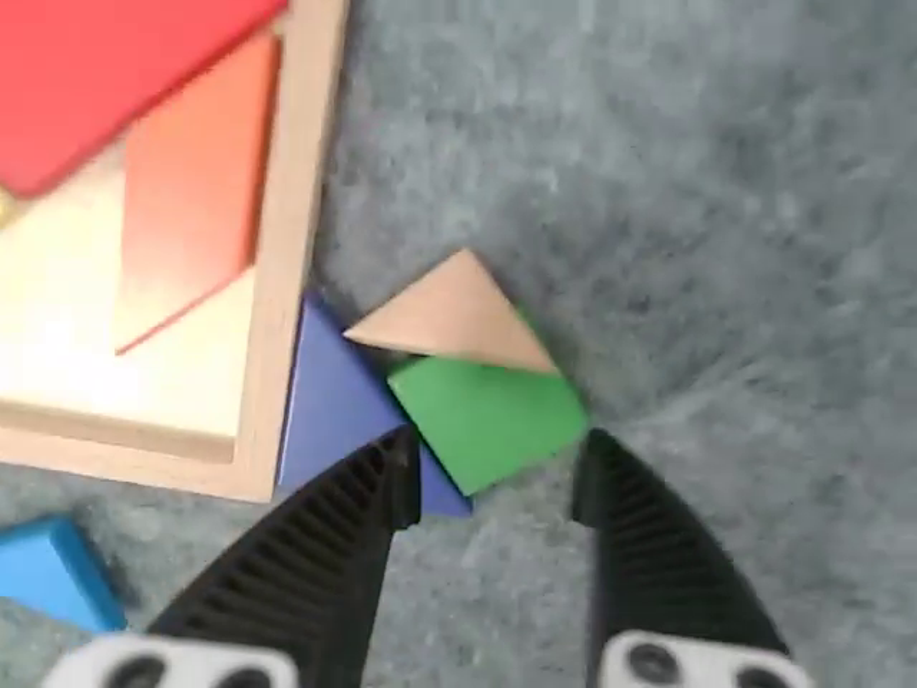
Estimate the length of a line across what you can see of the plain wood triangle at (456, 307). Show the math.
Real size ≈ 2.4 cm
Endpoints: (449, 357), (465, 248)
Size in the image = √((465 - 449)² + (357 - 248)²) = 110 px
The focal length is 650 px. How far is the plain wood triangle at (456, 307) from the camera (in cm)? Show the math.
Depth = focal length · real size / size in the image = 650 · 2.4 / 110 = 14.2 cm
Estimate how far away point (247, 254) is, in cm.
13.8
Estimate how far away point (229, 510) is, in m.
0.163
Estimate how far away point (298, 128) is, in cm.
12.9
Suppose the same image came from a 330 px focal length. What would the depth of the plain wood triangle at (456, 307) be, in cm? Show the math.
Depth = focal length · real size / size in the image = 330 · 2.4 / 110 = 7.2 cm
